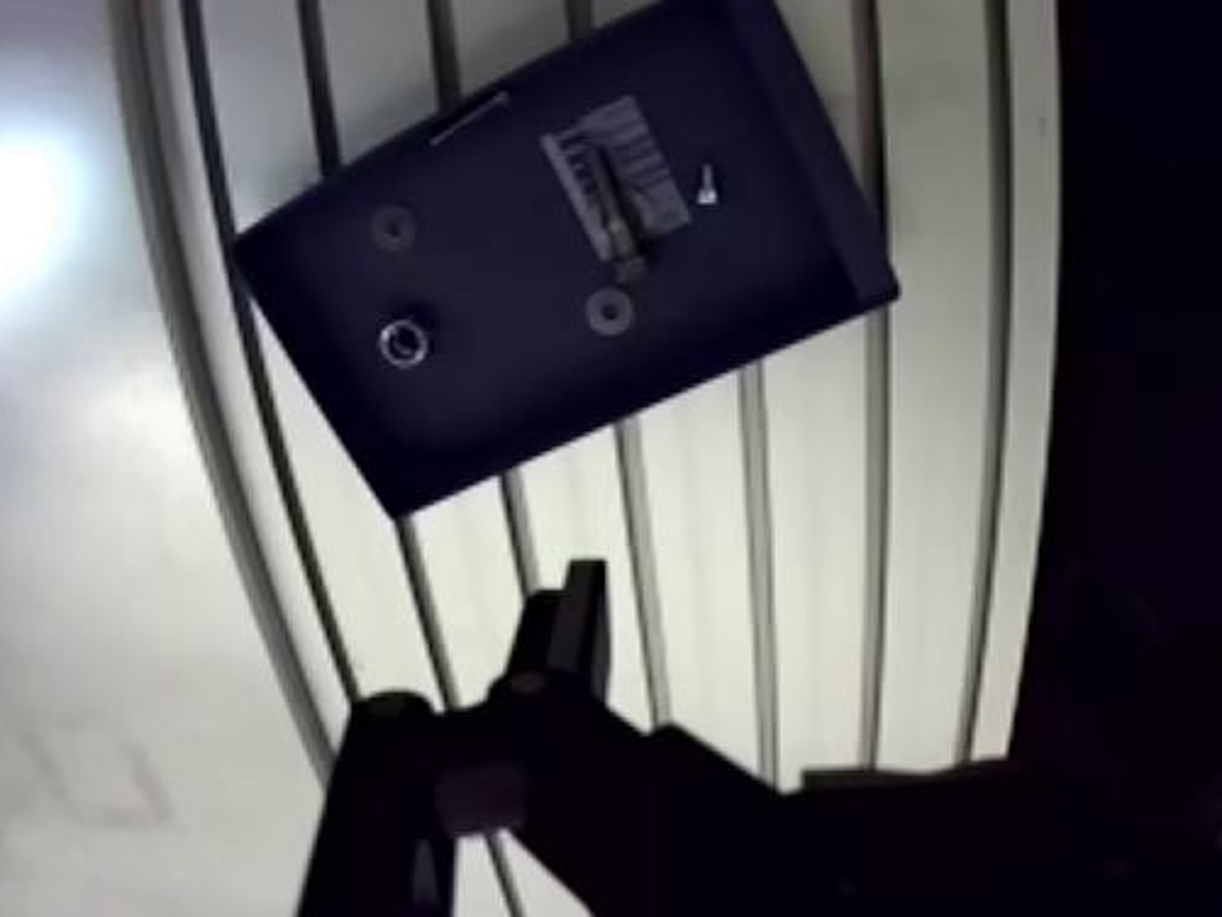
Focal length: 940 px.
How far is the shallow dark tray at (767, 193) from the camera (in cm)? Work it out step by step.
True span ≈ 12.8 cm
Edge pixels: (485, 89), (632, 414)
Apparent span = √((632 − 485)² + (414 − 89)²) = 357 px
Distance from the camera = focal length × true span ÷ apparent span = 940 × 12.8 ÷ 357 = 33.7 cm
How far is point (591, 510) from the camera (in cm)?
38.4
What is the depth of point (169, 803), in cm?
45.5
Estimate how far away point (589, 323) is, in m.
0.344
